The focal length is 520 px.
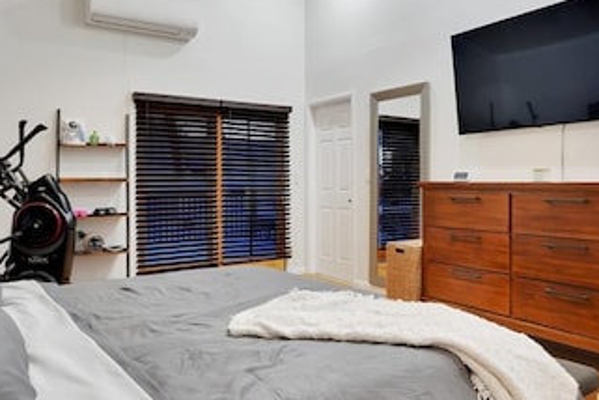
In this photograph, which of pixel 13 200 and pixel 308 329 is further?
pixel 13 200

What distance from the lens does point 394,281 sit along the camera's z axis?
435cm

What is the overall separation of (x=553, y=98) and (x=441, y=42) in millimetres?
1210

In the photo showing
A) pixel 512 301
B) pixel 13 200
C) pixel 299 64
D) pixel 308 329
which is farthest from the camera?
pixel 299 64

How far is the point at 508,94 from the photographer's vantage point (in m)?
3.69

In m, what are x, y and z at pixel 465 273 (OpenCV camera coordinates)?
(1.14, 0.50, 3.58)

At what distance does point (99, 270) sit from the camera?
5.03 m

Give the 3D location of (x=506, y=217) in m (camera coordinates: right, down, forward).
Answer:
(1.32, 0.11, 3.29)

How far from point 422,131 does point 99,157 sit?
300cm

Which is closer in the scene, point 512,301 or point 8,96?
point 512,301

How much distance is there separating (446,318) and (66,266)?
3029 mm

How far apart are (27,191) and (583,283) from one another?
12.5ft

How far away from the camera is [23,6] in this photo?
4.66 m

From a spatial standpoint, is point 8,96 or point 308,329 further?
point 8,96

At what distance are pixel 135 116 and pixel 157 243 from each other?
1.26 meters

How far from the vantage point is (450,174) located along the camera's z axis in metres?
4.24

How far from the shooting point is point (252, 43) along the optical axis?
570cm

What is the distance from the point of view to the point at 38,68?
473cm

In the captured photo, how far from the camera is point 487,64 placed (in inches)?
151

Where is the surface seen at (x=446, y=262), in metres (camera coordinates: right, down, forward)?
(1.05, 0.44, 3.72)

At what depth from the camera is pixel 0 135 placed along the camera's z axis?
4.62 meters

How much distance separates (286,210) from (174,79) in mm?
1849

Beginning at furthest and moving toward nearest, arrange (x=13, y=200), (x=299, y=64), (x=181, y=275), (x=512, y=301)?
(x=299, y=64)
(x=13, y=200)
(x=512, y=301)
(x=181, y=275)
